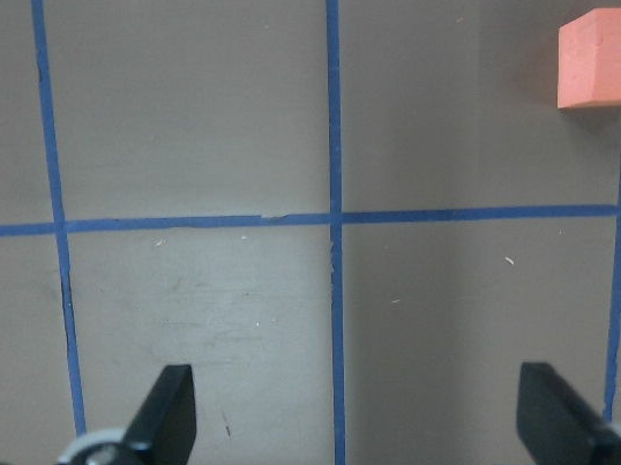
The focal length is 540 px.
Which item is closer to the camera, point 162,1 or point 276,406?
point 162,1

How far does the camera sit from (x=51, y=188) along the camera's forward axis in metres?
0.46

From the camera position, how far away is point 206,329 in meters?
0.47

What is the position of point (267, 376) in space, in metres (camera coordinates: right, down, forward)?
(-0.038, 0.128, 0.478)

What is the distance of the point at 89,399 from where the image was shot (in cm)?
48.8

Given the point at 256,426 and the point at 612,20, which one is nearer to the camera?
the point at 612,20

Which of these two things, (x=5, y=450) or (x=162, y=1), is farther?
(x=5, y=450)

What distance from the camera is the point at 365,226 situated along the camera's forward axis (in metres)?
0.45

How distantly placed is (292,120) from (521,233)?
21.2cm

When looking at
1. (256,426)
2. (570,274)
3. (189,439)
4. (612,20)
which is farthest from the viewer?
(256,426)

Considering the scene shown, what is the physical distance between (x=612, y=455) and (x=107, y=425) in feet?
1.57

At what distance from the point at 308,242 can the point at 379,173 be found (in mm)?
83

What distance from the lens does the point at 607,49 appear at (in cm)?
37.1

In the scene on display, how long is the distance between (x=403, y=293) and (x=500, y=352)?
10.0cm

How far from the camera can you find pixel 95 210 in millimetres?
461

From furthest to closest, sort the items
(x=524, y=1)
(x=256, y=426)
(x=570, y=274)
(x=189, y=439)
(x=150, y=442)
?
(x=256, y=426)
(x=570, y=274)
(x=524, y=1)
(x=189, y=439)
(x=150, y=442)

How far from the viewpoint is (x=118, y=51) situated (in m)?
0.44

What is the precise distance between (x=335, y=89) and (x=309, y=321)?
0.20 meters

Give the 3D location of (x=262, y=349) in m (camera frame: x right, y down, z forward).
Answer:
(-0.042, 0.103, 0.474)

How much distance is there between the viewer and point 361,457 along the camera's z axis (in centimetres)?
48.7

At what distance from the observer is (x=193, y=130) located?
44.7 cm

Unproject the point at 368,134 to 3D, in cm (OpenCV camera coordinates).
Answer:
(4.8, -8.0, 44.2)

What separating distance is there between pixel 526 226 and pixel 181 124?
298 millimetres
